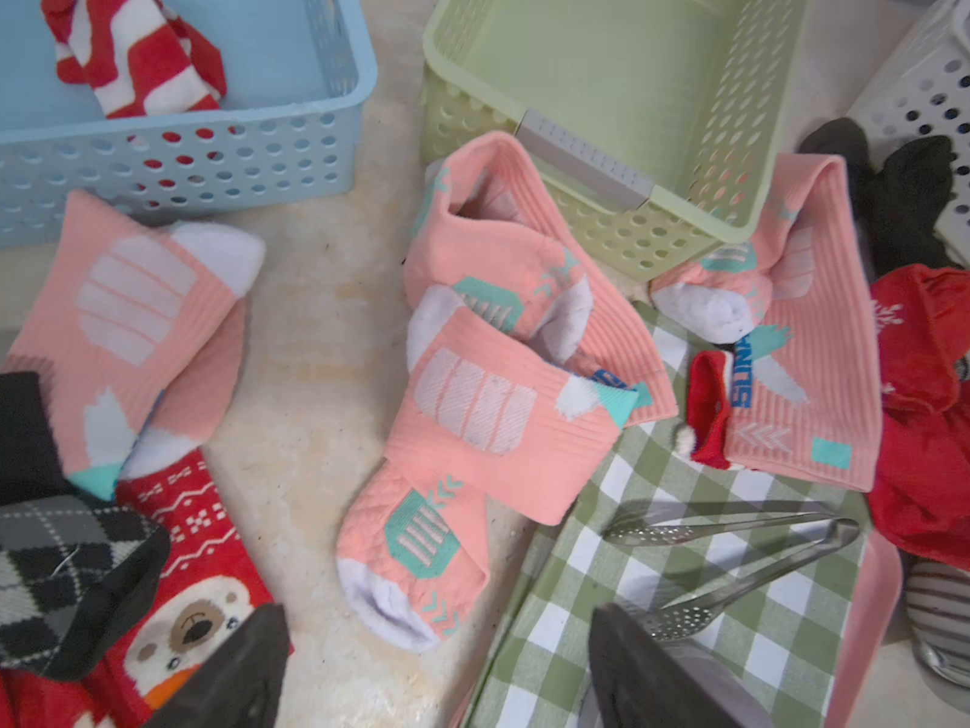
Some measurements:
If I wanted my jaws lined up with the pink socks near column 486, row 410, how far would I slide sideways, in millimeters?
About 31 mm right.
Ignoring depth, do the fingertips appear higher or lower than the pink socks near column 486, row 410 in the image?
The fingertips are lower in the image.
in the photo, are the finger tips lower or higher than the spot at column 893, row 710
The finger tips are higher in the photo.
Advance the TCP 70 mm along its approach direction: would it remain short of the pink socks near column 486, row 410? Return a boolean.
true
